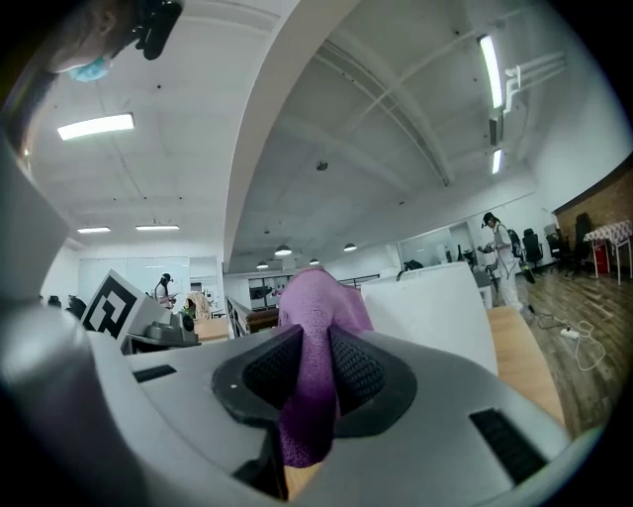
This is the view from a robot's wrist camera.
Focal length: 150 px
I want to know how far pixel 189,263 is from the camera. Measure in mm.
4050

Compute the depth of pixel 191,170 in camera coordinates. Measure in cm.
250.2

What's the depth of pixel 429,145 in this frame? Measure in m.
2.305

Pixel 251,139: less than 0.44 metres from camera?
No

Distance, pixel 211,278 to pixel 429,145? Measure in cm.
743.1

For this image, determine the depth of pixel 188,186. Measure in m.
2.899

